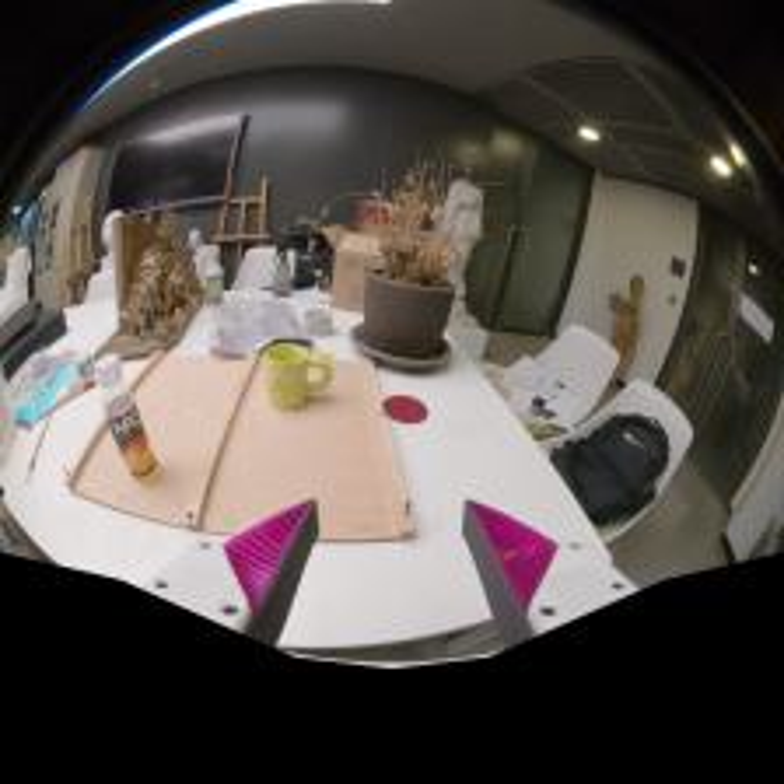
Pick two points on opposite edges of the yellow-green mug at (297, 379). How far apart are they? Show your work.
Actual size ≈ 11.6 cm
Edges: (297, 344), (297, 407)
Size in the image = 407 - 344 = 63 px
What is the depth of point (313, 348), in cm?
76.6
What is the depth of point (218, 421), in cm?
44.8
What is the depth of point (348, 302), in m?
1.036
